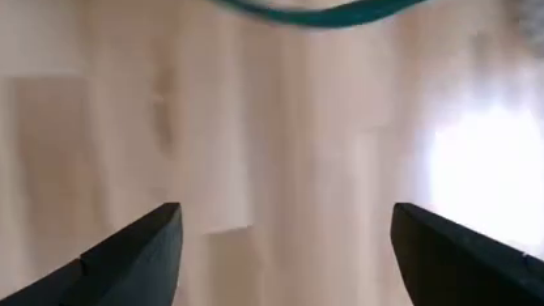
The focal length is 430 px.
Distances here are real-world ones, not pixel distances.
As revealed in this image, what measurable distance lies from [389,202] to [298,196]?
0.275 feet

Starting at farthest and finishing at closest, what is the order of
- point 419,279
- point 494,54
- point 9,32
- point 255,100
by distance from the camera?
point 494,54
point 255,100
point 9,32
point 419,279

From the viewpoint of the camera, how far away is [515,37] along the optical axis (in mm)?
406

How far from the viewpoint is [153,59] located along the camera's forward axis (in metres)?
0.252

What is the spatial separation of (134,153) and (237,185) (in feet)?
0.230

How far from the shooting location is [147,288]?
0.258 ft

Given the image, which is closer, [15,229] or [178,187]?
[15,229]

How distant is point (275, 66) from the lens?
0.290m

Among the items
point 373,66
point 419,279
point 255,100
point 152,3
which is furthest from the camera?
point 373,66

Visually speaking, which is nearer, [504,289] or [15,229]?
[504,289]

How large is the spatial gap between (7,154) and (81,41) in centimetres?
7.4

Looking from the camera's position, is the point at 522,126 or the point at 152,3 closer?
the point at 152,3

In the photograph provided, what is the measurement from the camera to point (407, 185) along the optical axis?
0.349 m

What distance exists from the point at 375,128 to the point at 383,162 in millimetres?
28

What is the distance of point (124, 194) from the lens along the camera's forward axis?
0.809 ft

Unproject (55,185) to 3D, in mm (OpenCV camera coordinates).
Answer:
(-120, 18, 229)

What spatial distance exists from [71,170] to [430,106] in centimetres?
28.0

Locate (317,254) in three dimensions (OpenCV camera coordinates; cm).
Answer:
(3.3, 7.4, 31.1)

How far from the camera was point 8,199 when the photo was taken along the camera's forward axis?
0.218 meters

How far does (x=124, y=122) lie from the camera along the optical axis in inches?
9.65

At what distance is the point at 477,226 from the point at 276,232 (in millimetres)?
206

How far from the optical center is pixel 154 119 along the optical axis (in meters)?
0.253

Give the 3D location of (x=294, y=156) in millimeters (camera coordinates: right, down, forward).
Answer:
(16, 2, 300)
